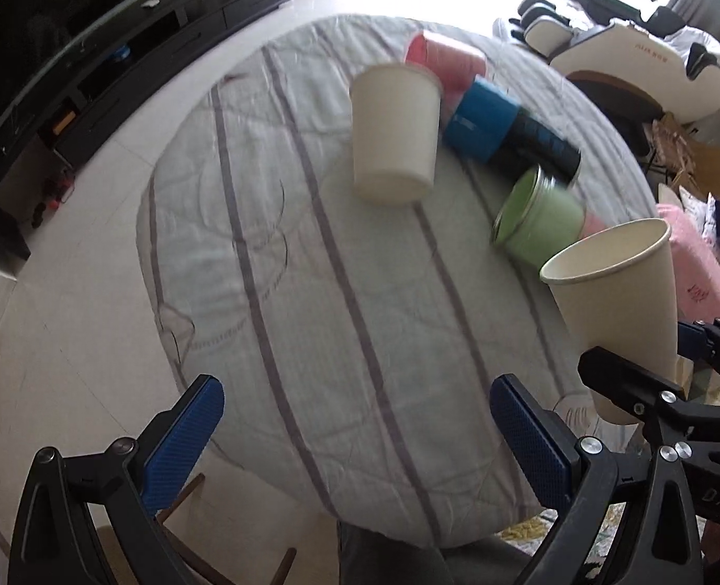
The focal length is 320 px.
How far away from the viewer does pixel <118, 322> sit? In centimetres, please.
84.9 cm

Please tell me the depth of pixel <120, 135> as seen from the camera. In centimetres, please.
100.5 cm

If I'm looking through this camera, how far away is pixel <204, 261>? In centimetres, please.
20.4 cm

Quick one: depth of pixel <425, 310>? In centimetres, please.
21.2 cm

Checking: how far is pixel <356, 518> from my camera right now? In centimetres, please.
18.0 cm

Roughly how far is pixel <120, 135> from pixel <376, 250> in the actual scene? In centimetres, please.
148.3 cm

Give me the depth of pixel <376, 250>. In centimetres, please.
21.9 cm

